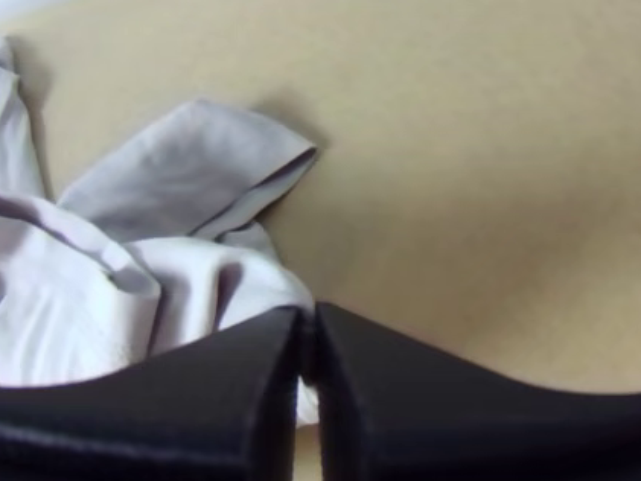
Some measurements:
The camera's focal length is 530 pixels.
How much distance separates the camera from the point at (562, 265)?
It's roughly 221 mm from the lens.

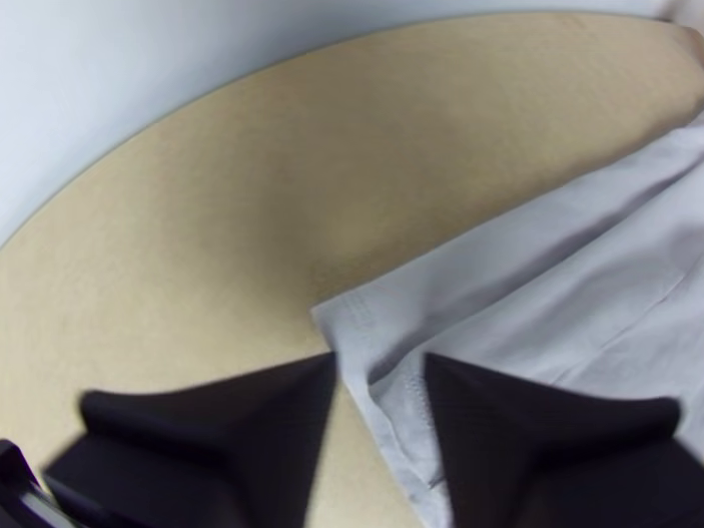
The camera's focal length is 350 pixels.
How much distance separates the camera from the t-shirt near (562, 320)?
It's roughly 131 mm from the lens.

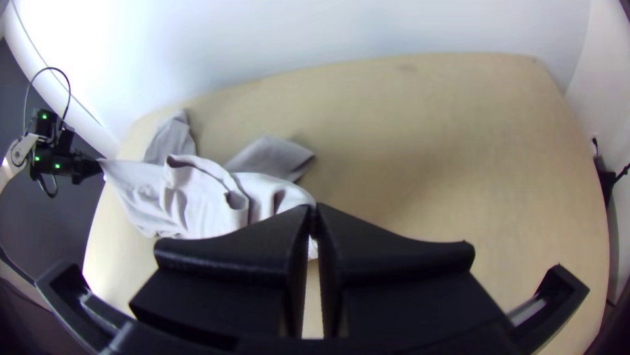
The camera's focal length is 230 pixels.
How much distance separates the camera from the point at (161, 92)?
It's roughly 538 mm from the lens.

